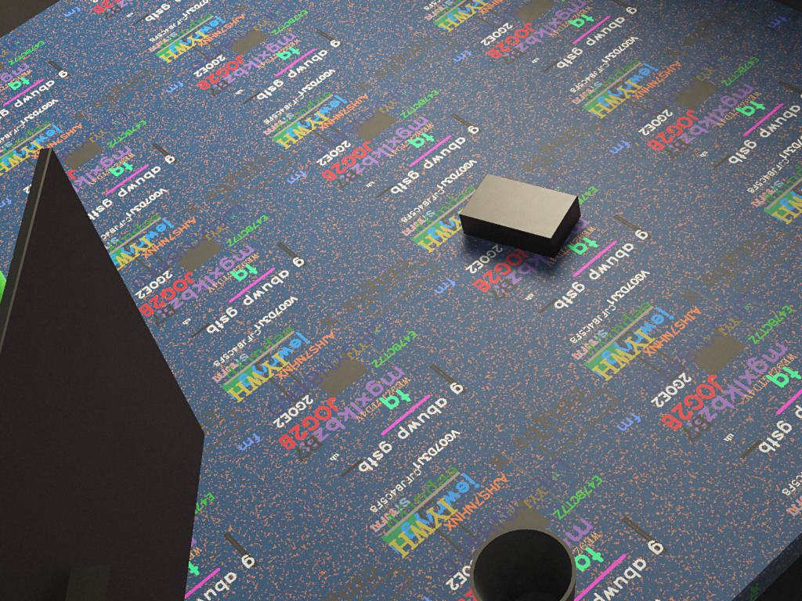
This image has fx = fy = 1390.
What's the distance from my viewpoint to pixel 193,394? Spell it out. -> one hundred twenty-six centimetres
What's the camera depth reading for the box at 520,215? Spell it out. -> one hundred twenty-nine centimetres
Which lies at a shorter distance from the camera: pixel 298,232 or pixel 52,190? -> pixel 52,190
Tell me if pixel 380,281 is beyond 210 centimetres from the camera. Yes or no? -> no
